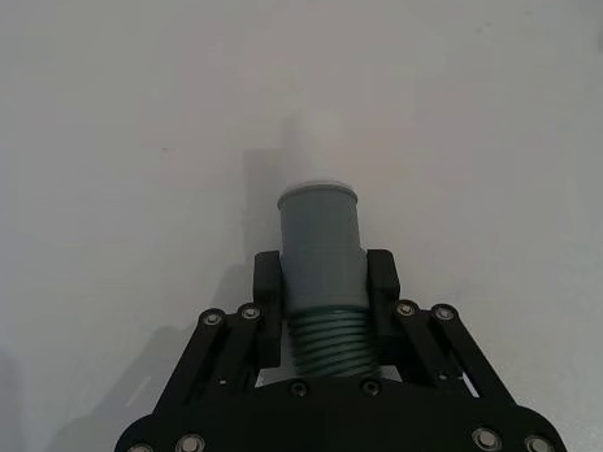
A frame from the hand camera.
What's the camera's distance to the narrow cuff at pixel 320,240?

15.3 centimetres

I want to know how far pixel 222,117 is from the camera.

19.0 centimetres

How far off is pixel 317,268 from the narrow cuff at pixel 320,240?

0.8 centimetres

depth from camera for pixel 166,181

17.8 centimetres

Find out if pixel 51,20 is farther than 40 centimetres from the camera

no

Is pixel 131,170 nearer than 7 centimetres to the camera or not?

no

